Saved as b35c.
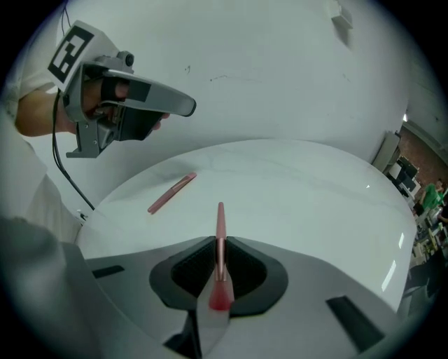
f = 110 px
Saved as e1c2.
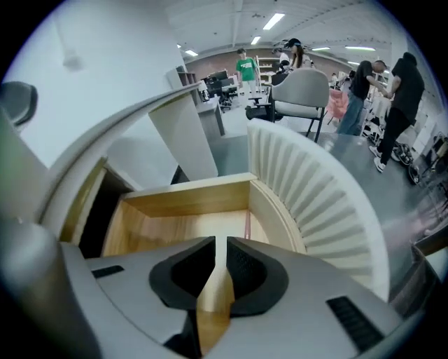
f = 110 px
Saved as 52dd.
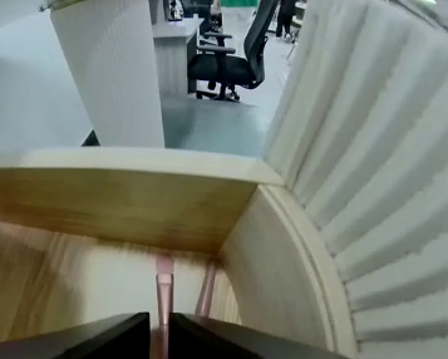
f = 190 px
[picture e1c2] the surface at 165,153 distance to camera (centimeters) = 96.3
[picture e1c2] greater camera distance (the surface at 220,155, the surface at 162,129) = surface at 220,155
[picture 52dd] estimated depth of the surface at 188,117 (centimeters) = 126.0
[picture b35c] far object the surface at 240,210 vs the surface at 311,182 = surface at 311,182
